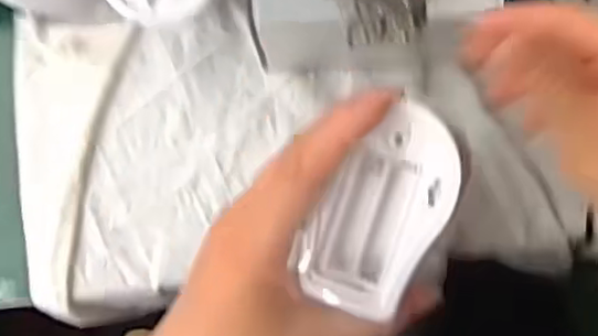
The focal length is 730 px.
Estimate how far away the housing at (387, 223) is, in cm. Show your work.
Edges: (435, 113), (315, 302)
Real size ≈ 9.5 cm
Size in the image = √((435 − 315)² + (302 − 113)²) = 224 px
Depth = focal length × real size / size in the image = 730 × 9.5 / 224 = 31.0 cm
